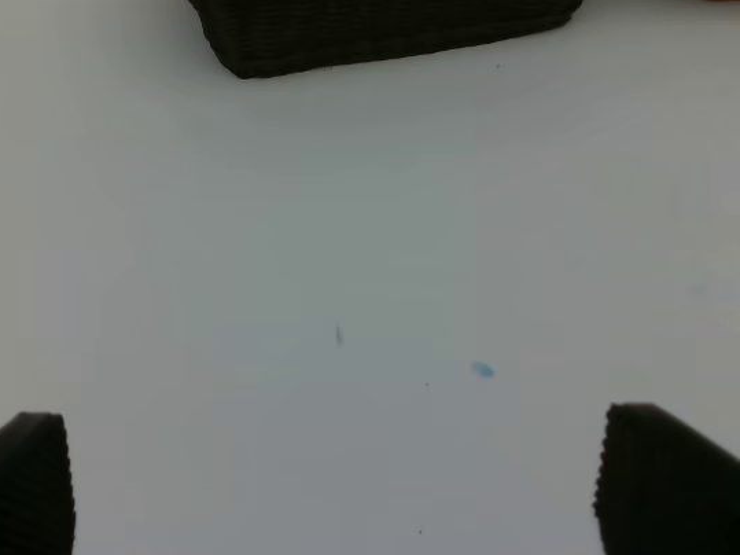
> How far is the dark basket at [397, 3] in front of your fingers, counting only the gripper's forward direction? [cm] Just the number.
41.8
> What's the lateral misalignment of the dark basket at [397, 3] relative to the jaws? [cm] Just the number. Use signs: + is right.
+5.4
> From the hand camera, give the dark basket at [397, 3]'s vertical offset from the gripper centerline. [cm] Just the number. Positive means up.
+0.6
